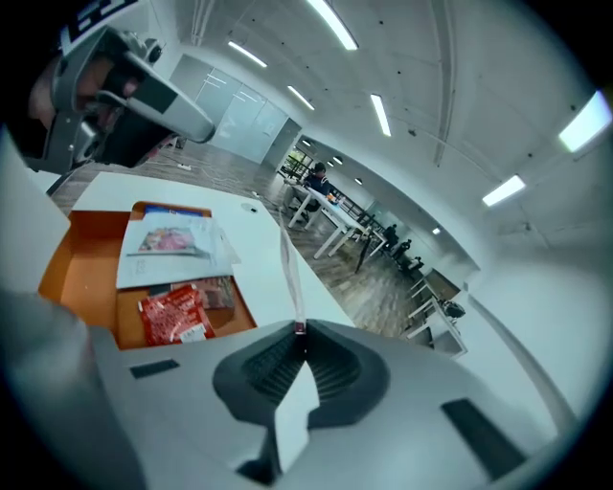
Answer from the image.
(1) please estimate depth for the surface at x=402, y=155
a: 11 feet b: 18 feet
Solution: a
(2) From the viewpoint of this shot, is the surface at x=229, y=292 under 0.62 feet away?
a: Yes b: No
Solution: a
(3) the surface at x=327, y=227 further than 7 feet from cam
a: Yes b: No
Solution: a
(4) distance from camera to the surface at x=293, y=226?
a: 8 feet b: 6 feet
Solution: a
(5) Estimate depth: the surface at x=425, y=266.
a: 15 feet b: 28 feet
Solution: a
(6) How far is the surface at x=329, y=299 located from the surface at x=425, y=266?
a: 19 feet b: 31 feet
Solution: a
(7) Seen from the camera, which is farther off, the surface at x=221, y=256 or the surface at x=329, y=299?
a: the surface at x=329, y=299 b: the surface at x=221, y=256
Solution: a
